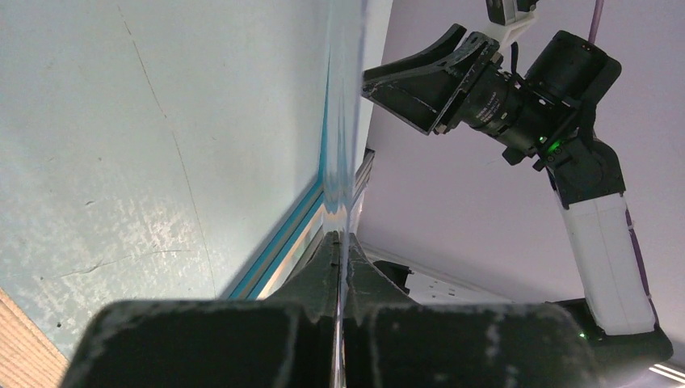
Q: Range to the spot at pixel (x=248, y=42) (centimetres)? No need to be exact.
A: 21
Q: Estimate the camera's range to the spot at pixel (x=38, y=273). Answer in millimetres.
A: 131
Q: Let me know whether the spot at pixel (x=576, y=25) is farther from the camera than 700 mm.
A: no
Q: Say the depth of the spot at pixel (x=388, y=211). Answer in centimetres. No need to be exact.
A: 84
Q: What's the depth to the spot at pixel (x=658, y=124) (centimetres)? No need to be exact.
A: 54
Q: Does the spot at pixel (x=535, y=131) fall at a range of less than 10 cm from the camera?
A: no
